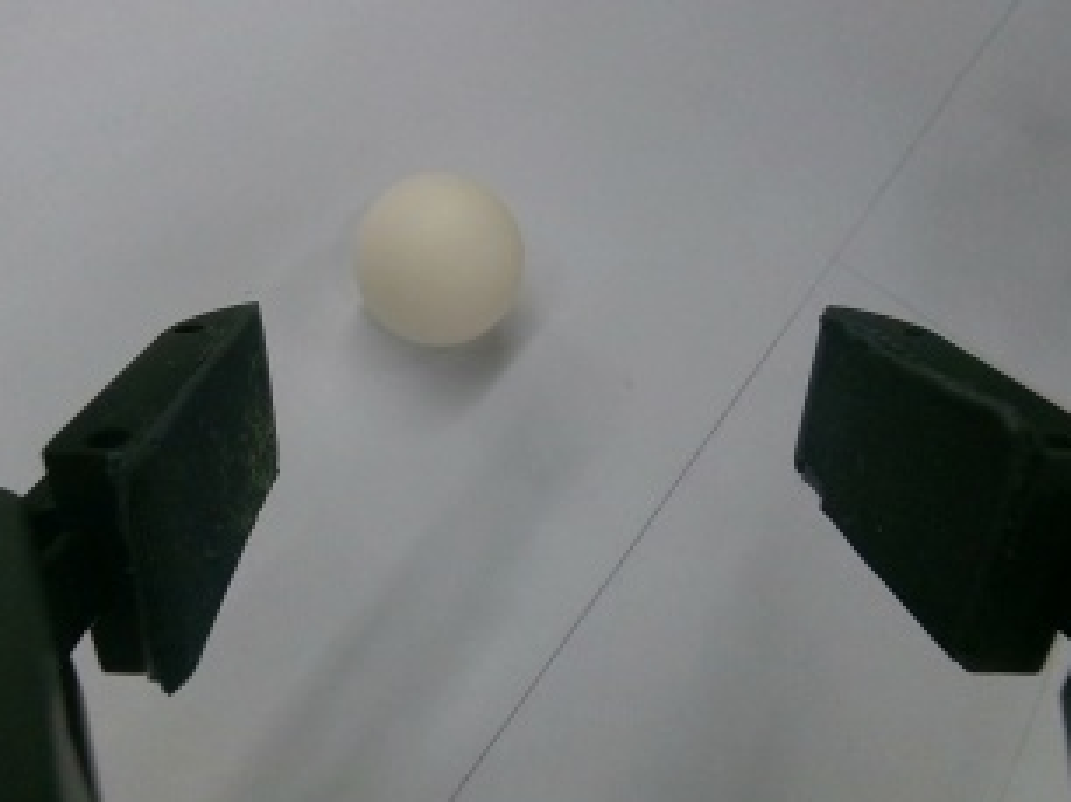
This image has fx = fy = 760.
1. the depth at the white ball @ (442, 253)? Reply in plain English.
From where the picture was taken, the white ball @ (442, 253) is about 164 millimeters away.
2. How wide is the white ball @ (442, 253), for grasping purposes? Reply in plain English.
The real width of the white ball @ (442, 253) is roughly 37 millimeters.
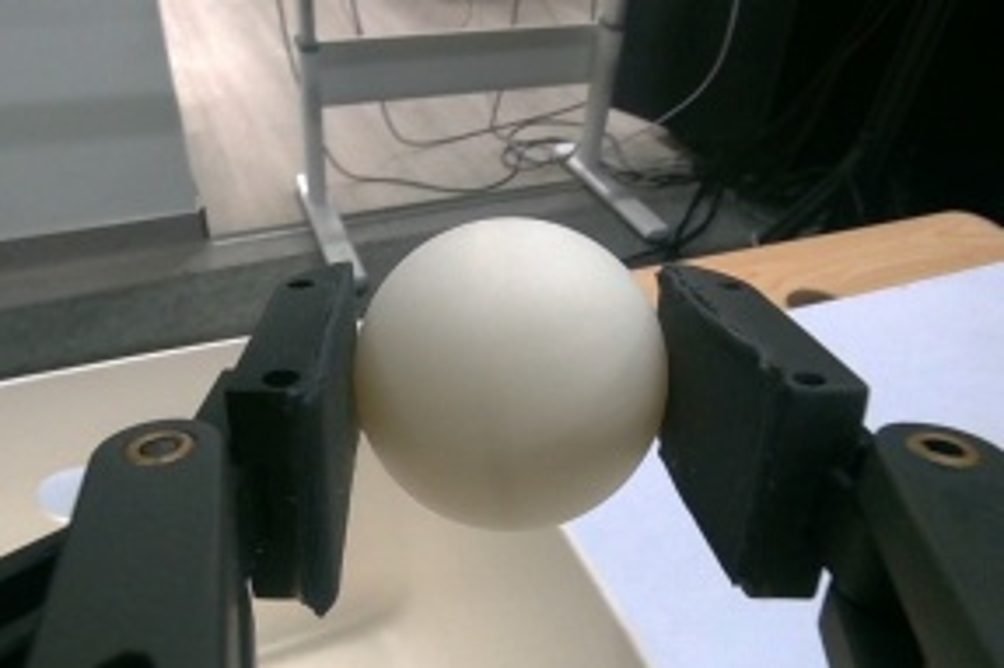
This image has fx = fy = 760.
3. the depth at the white ball @ (512, 340)? Reply in plain English.
From where the picture was taken, the white ball @ (512, 340) is about 101 millimeters away.
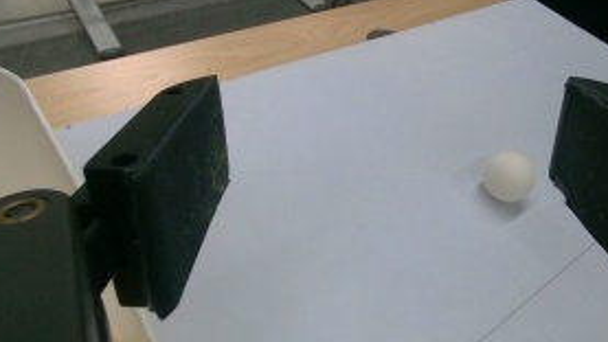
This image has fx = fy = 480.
4. the depth at the white ball @ (505, 174)? Reply in plain English.
From where the picture was taken, the white ball @ (505, 174) is about 362 millimeters away.
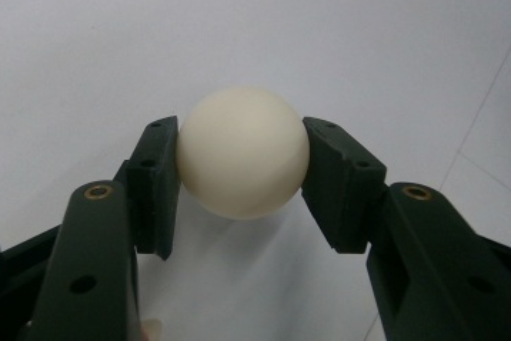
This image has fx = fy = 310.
5. the depth at the white ball @ (243, 149)? Reply in plain English.
From where the picture was taken, the white ball @ (243, 149) is about 82 millimeters away.
